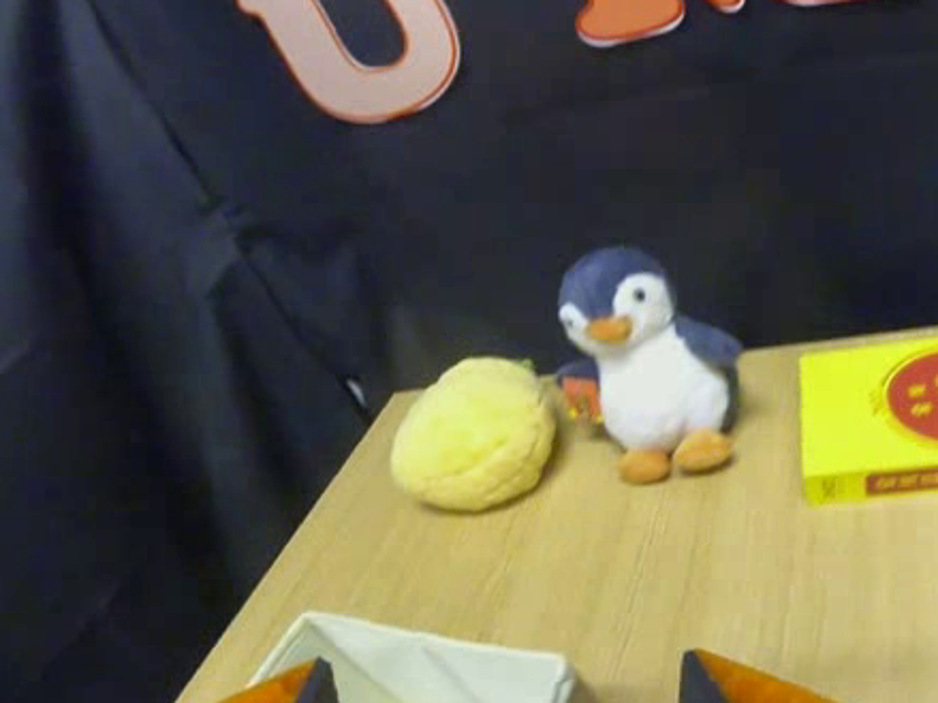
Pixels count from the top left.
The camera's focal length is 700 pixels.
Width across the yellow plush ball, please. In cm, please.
~14.8 centimeters

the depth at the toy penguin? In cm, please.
~58.5 centimeters

